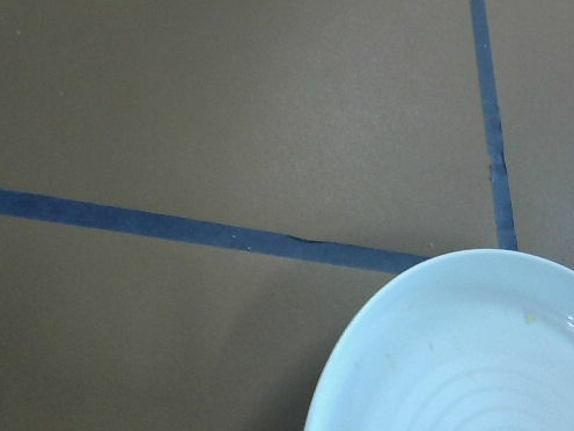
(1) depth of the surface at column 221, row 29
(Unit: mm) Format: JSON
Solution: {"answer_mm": 246}
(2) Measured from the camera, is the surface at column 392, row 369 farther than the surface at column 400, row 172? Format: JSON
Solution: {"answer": false}
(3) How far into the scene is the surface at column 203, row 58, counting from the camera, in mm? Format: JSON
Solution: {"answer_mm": 237}
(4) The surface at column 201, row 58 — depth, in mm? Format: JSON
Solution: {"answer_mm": 237}
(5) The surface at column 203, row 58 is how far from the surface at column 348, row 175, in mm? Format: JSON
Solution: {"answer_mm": 82}
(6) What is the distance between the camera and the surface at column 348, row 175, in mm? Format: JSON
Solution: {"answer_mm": 239}
